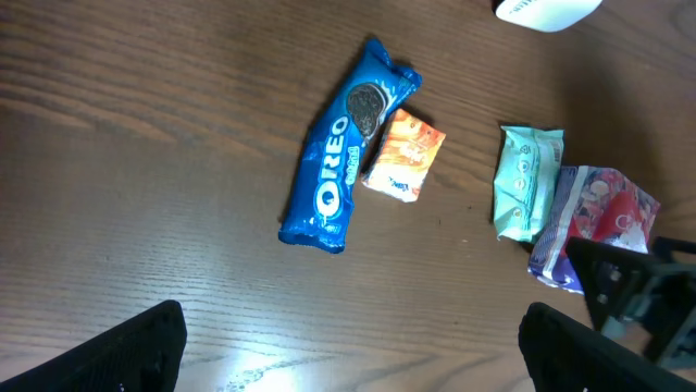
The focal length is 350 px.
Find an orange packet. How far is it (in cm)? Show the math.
Position in the image: (411, 141)
Edge pixels: (387, 193), (422, 121)
Span in pixels = √((422 − 387)² + (193 − 121)²) = 80 px
Real span ≈ 7.1 cm
Depth = focal length × real span ÷ span in pixels = 350 × 7.1 ÷ 80 = 31.1 cm
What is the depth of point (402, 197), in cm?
32.4
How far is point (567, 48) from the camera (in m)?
0.39
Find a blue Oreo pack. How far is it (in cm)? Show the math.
Position in the image: (381, 85)
Edge pixels: (302, 244), (389, 58)
Span in pixels = √((389 − 302)² + (244 − 58)²) = 205 px
Real span ≈ 18.4 cm
Depth = focal length × real span ÷ span in pixels = 350 × 18.4 ÷ 205 = 31.4 cm
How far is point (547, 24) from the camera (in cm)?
36.3
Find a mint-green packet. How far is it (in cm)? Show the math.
Position in the image: (533, 148)
Edge pixels: (517, 240), (533, 129)
Span in pixels = √((533 − 517)² + (240 − 129)²) = 112 px
Real span ≈ 11.8 cm
Depth = focal length × real span ÷ span in pixels = 350 × 11.8 ÷ 112 = 36.9 cm
